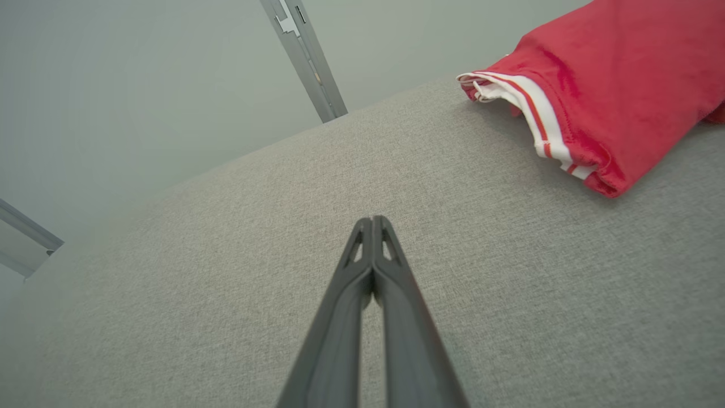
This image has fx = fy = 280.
- Now find how far the surface at (537,133) is from the red garment at (612,85). No need to be exact.
- distance from the red garment at (612,85) to the surface at (537,133) is roughly 0.05 m
- Looking at this photo, what's the depth of the surface at (213,152)? No need to be exact.
- From the viewpoint of this photo, the surface at (213,152) is 0.78 m away.
- What's the depth to the surface at (353,294)? No need to be exact.
- The estimated depth of the surface at (353,294) from the camera is 0.07 m.
- I'd like the distance from the camera to the red garment at (612,85). No need to be exact.
- Relative to the camera, the red garment at (612,85) sits at a depth of 0.18 m.
- In the actual world, the surface at (306,64) is how far from the surface at (109,35)? No need to be exact.
- Between the surface at (306,64) and the surface at (109,35), the distance is 0.43 m.
- Estimate depth: the surface at (204,16). No need to be exact.
- Measured from the camera, the surface at (204,16) is 0.59 m away.
- Of the surface at (427,43) and the surface at (537,133), which sits deeper in the scene?
- Comparing the surface at (427,43) with the surface at (537,133), the object at greater depth is the surface at (427,43).
- In this photo, does the surface at (109,35) lie less than 1 m from the point the shot was taken from?
- Yep.
